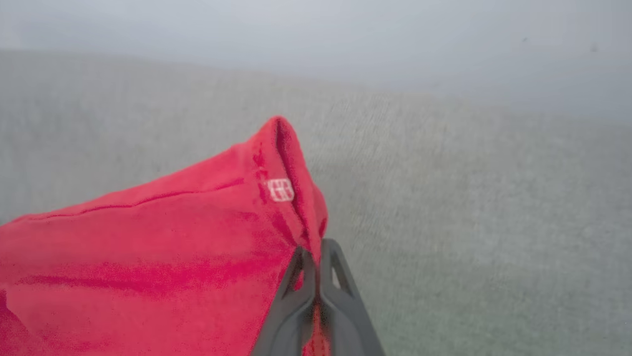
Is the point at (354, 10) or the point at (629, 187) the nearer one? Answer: The point at (629, 187)
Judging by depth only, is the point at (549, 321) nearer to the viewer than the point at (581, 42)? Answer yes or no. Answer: Yes
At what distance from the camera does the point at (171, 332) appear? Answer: Approximately 15.6 cm
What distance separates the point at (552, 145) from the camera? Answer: Approximately 22.9 cm
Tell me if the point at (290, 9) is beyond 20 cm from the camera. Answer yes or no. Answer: Yes
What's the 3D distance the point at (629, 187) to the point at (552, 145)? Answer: Approximately 5.5 cm
